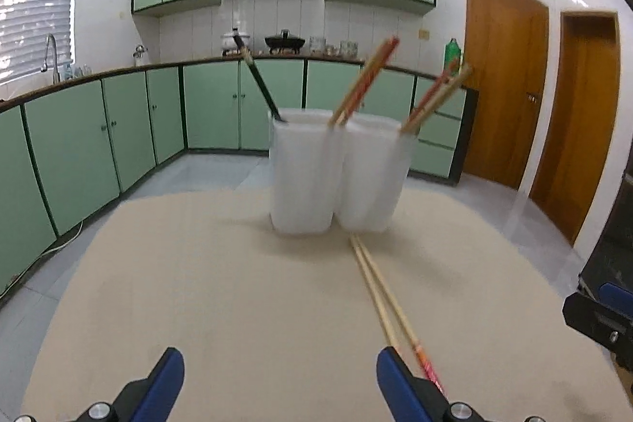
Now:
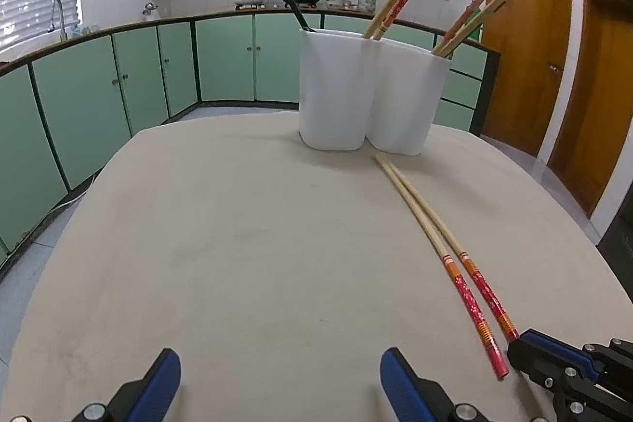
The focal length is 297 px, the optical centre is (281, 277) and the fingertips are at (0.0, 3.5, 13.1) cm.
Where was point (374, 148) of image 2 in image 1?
[342, 228]
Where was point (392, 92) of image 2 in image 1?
[358, 173]
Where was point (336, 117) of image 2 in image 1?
[302, 204]
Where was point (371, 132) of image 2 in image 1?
[339, 212]
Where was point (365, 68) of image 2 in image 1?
[330, 156]
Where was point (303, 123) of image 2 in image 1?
[273, 209]
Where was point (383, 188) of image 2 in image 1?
[351, 275]
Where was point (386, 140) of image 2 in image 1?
[353, 219]
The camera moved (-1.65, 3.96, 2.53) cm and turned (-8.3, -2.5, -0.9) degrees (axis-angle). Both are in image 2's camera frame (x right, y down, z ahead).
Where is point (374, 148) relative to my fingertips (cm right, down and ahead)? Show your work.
Match in image 1: (342, 228)
Lens distortion: too large to triangulate
Depth ≈ 29.3 cm
Right of the camera ≈ 10.2 cm
Down from the camera ≈ -14.2 cm
Offset = (right, down, depth) − fingertips = (10.2, -14.2, 29.3) − (0.0, 3.5, 13.1) = (10.2, -17.7, 16.2) cm
Would closing now pinch that exact spot? no
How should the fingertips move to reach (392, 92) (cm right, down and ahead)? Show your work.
Match in image 1: (358, 173)
Lens distortion: too large to triangulate
Depth ≈ 23.3 cm
Right of the camera ≈ 10.9 cm
Down from the camera ≈ -18.0 cm
Offset = (right, down, depth) − fingertips = (10.9, -18.0, 23.3) − (0.0, 3.5, 13.1) = (10.9, -21.5, 10.2) cm
Would closing now pinch that exact spot? no
